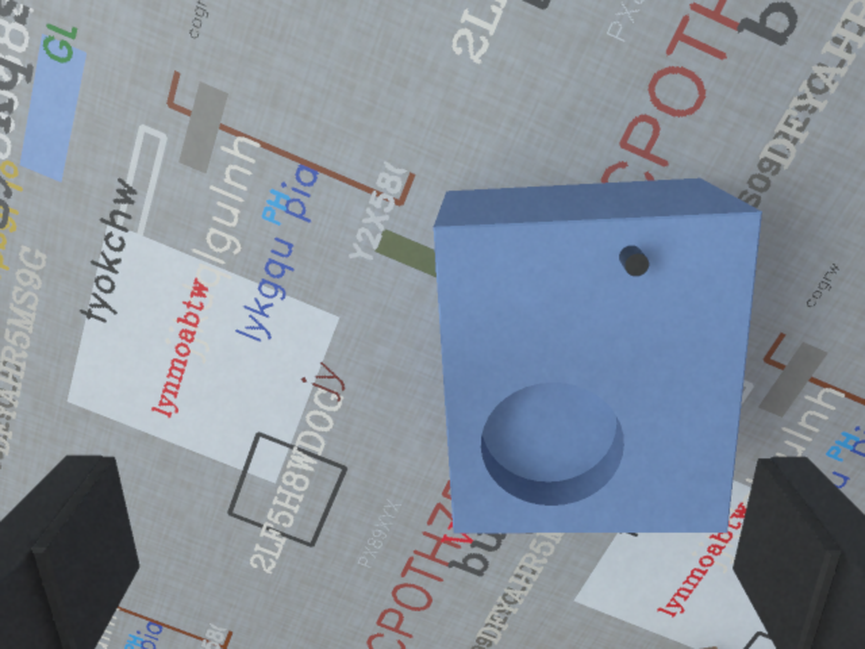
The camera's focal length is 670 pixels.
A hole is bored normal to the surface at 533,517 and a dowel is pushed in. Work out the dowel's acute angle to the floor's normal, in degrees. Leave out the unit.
0
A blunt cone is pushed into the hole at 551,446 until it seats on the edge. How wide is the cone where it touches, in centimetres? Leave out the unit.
3.5
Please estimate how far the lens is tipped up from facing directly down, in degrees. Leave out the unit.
22
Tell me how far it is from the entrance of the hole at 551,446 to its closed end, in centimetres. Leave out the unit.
1.1
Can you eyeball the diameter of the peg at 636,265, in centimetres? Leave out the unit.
0.5
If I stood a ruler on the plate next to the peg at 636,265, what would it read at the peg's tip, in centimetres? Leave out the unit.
0.7
